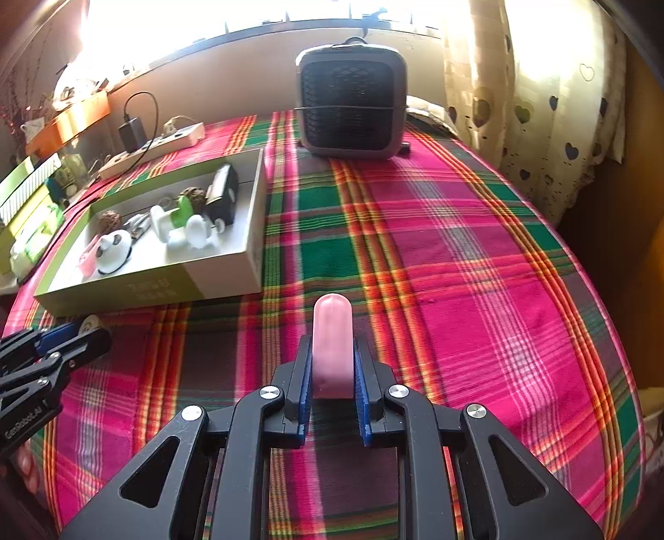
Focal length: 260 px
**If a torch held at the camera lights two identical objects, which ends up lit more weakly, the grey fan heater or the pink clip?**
the grey fan heater

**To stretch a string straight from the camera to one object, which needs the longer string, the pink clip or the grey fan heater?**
the grey fan heater

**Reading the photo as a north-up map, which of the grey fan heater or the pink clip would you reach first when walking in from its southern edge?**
the pink clip

